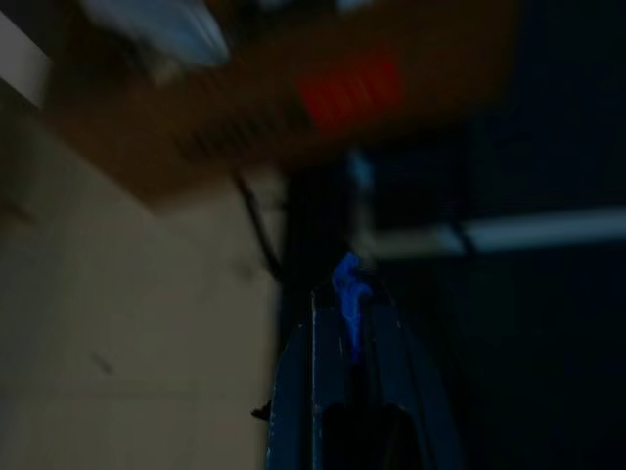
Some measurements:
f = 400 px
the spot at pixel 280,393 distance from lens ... 7.1 centimeters
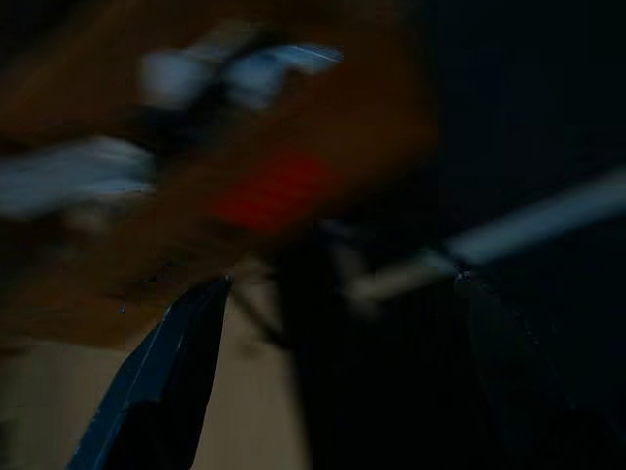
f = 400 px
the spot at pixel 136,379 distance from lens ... 6.8 centimeters
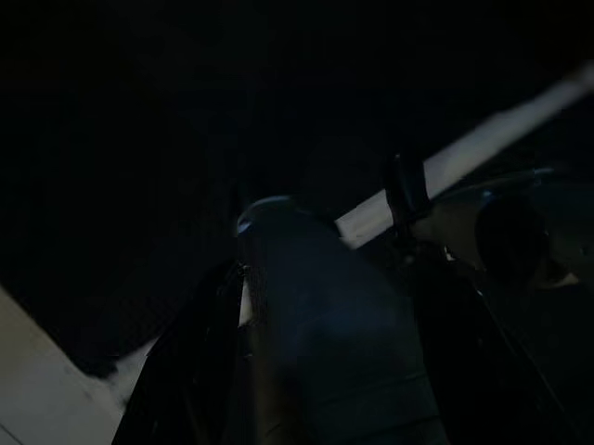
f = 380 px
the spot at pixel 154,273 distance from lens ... 59.2 centimeters
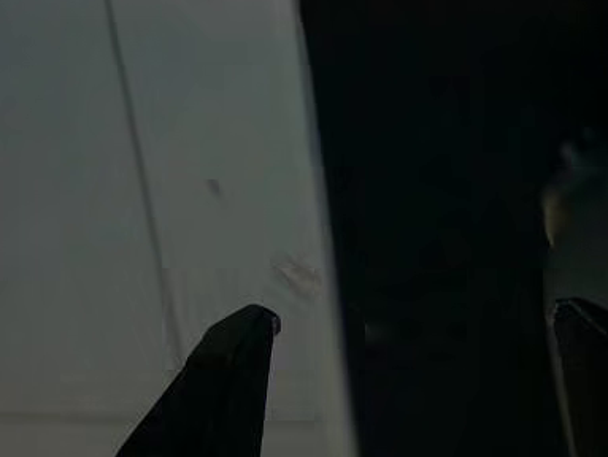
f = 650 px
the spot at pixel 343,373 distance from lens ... 66.0 centimeters
